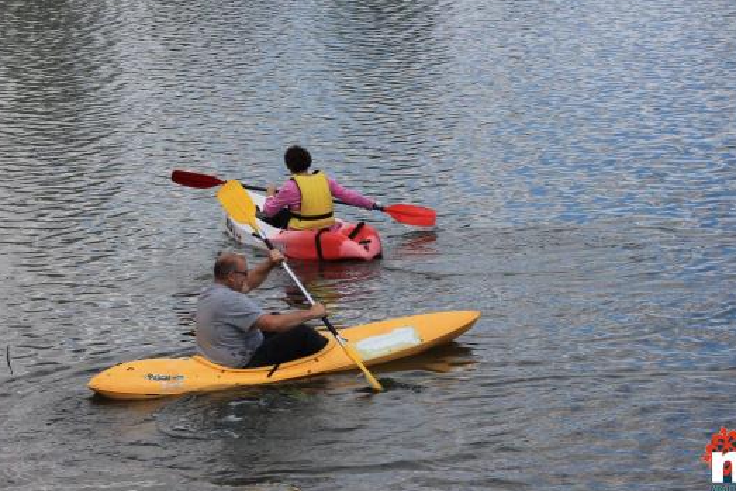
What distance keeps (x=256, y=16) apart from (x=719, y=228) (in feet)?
92.7

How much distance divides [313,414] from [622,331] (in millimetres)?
4121

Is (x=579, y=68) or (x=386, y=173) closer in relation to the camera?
(x=386, y=173)

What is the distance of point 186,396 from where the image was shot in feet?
47.7

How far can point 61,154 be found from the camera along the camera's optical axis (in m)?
28.2

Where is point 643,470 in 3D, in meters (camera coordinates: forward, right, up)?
(12.50, 2.38, -1.95)

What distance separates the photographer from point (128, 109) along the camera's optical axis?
3286cm

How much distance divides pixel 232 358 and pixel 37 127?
17592 mm

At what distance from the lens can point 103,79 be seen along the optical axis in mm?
36527

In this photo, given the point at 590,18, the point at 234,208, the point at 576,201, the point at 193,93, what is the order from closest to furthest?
the point at 234,208, the point at 576,201, the point at 193,93, the point at 590,18

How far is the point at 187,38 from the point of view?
42.2 meters

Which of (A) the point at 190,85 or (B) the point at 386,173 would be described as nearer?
(B) the point at 386,173

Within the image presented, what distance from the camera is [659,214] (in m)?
21.5

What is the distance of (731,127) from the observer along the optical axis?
27.9m

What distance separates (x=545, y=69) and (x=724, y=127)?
8.45 m

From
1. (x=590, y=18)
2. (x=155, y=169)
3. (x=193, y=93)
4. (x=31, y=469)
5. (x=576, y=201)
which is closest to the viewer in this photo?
(x=31, y=469)

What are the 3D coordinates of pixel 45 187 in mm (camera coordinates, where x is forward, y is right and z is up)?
(25377, -5633, 1009)

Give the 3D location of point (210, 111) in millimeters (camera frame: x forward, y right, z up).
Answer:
(32120, -3493, 2963)

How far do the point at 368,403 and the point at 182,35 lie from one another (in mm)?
29883

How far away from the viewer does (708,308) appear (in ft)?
55.8

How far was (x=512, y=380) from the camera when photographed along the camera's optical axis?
14.9 meters

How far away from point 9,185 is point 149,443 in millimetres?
13171

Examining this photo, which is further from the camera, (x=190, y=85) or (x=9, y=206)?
(x=190, y=85)
